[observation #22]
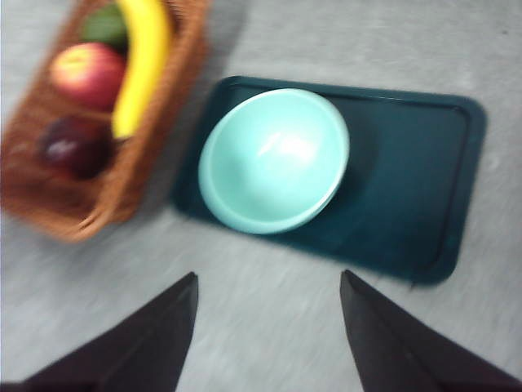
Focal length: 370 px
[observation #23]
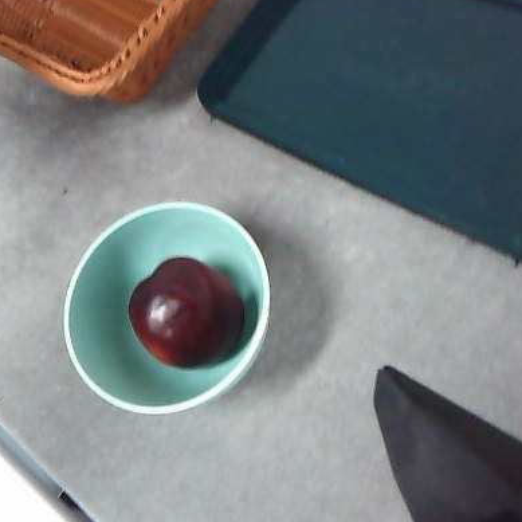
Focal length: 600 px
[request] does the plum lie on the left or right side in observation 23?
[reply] left
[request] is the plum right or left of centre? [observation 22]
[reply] left
